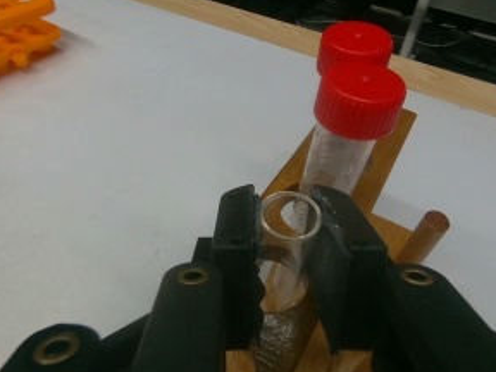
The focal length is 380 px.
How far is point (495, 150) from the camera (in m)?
0.279
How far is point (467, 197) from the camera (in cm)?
24.6
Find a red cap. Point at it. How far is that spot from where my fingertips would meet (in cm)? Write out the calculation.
Where the fingertips would meet: at (275, 221), depth: about 11.2 cm
Red cap: at (360, 92), depth: about 8.7 cm
Ahead = object depth - fingertip depth = 8.7 - 11.2 = -2.5 cm
Right of the fingertips: about 1.8 cm
Down from the fingertips: about -3.1 cm
Total distance = sqrt(ahead^2 + right^2 + down^2) = sqrt((-2.5)^2 + 1.8^2 + (-3.1)^2) = 4.4 cm
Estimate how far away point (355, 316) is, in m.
0.077
